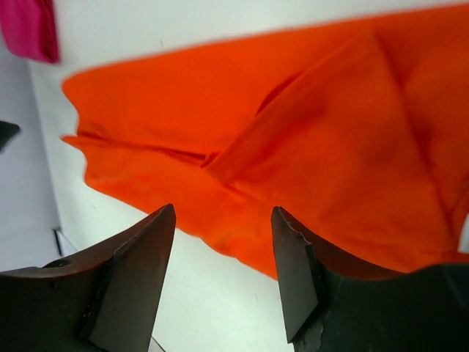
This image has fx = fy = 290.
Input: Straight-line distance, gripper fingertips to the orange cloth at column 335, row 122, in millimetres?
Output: About 109 millimetres
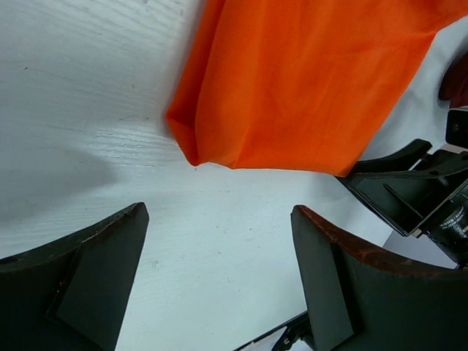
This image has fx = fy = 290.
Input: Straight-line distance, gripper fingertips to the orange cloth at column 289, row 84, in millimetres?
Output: About 102 millimetres
